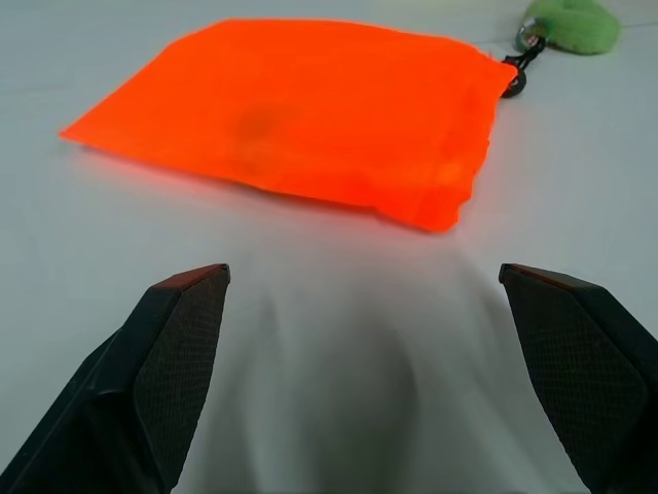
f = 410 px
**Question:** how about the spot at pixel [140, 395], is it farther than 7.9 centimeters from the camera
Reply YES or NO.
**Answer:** NO.

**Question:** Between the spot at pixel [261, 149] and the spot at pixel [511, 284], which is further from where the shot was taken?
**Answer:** spot at pixel [261, 149]

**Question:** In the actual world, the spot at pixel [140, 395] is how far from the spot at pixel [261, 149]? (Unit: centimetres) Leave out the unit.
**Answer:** 13.3

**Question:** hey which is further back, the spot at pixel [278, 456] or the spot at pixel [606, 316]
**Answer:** spot at pixel [278, 456]

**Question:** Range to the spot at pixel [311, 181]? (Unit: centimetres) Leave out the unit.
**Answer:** 16.6

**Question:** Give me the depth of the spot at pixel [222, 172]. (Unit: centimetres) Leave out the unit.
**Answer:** 17.3

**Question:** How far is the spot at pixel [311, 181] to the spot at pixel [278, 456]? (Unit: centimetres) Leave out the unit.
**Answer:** 10.2

